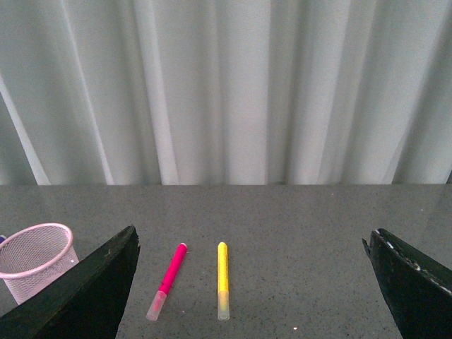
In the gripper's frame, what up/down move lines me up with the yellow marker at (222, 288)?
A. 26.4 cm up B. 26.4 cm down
B
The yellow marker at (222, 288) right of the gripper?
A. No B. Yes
A
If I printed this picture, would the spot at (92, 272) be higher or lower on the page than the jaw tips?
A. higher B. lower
B
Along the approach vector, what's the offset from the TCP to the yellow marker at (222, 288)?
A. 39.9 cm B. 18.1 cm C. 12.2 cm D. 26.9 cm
B
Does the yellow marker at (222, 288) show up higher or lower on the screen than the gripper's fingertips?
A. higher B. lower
B
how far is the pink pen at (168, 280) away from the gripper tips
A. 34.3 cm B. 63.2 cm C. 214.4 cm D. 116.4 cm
A
